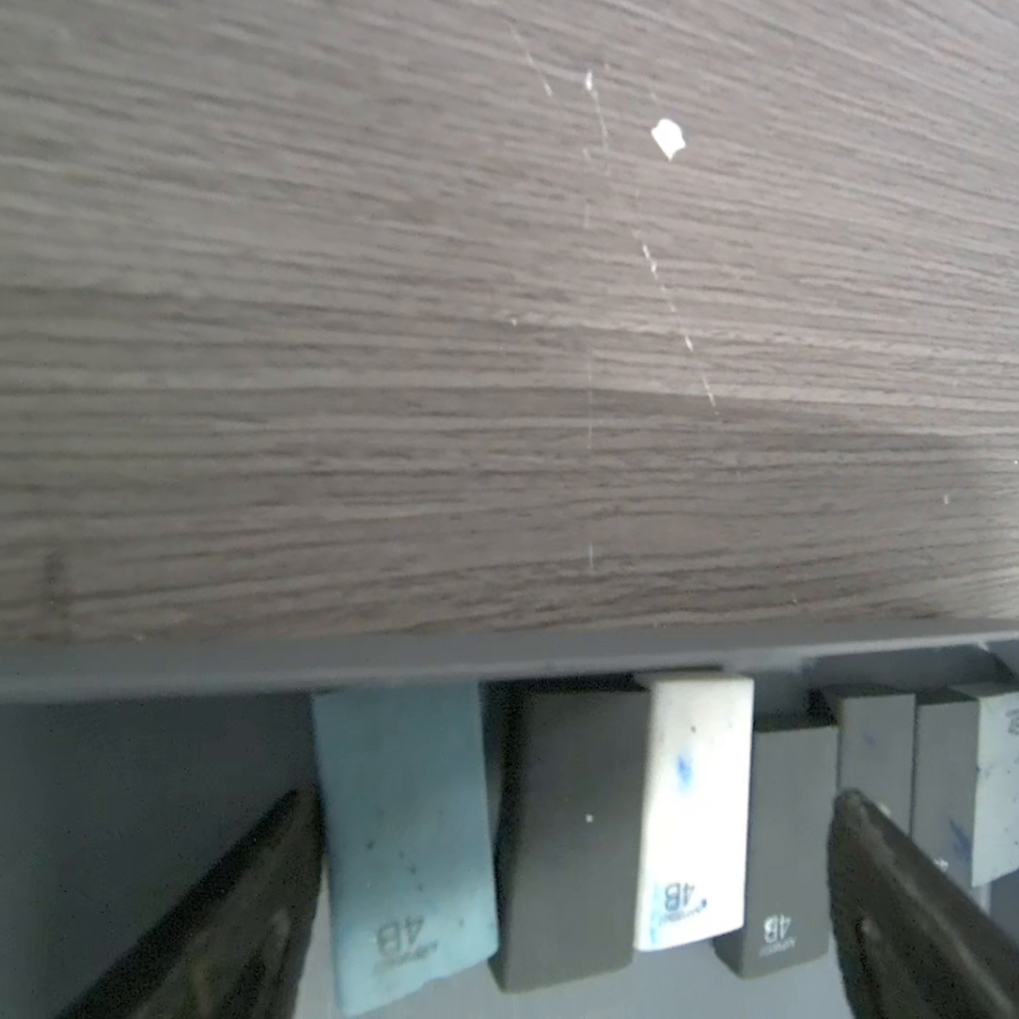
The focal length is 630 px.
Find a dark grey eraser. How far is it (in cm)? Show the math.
Position in the image: (571, 828)
Edges: (499, 836), (639, 845)
Span in pixels = √((639 − 499)² + (845 − 836)²) = 140 px
Physical span ≈ 2.6 cm
Depth = focal length × physical span / span in pixels = 630 × 2.6 / 140 = 11.7 cm
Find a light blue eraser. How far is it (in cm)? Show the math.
Position in the image: (401, 739)
Edges: (329, 854), (490, 841)
Span in pixels = √((490 − 329)² + (854 − 841)²) = 162 px
Physical span ≈ 2.4 cm
Depth = focal length × physical span / span in pixels = 630 × 2.4 / 162 = 9.3 cm
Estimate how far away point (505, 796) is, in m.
0.108
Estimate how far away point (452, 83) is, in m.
0.110
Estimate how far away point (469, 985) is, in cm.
11.0
